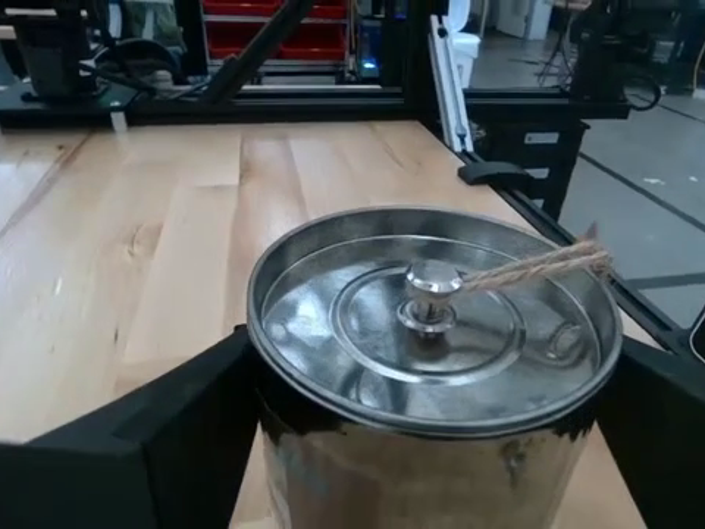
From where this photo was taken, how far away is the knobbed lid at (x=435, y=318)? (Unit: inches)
3.6 inches

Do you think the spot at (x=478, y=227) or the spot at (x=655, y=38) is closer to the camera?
the spot at (x=478, y=227)

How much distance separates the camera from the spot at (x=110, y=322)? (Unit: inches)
8.9 inches

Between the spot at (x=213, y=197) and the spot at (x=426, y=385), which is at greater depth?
the spot at (x=213, y=197)

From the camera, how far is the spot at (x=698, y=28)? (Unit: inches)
140.6 inches

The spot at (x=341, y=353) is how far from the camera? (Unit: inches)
3.4 inches

